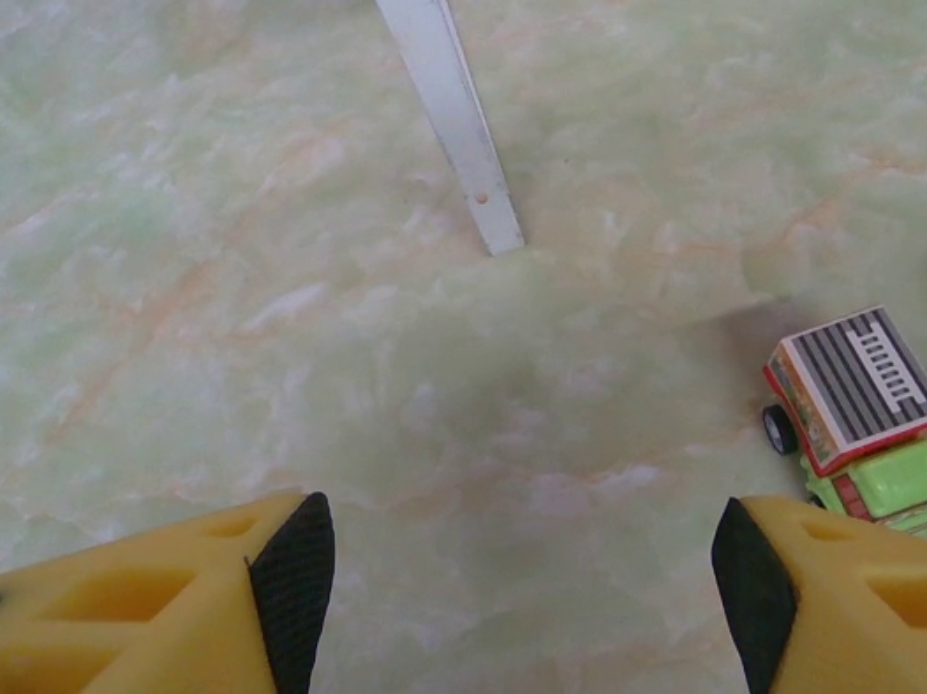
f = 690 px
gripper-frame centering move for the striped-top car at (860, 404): 7.3 centimeters to the right / 2.7 centimeters down.
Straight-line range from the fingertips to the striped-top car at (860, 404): 9.3 centimeters.
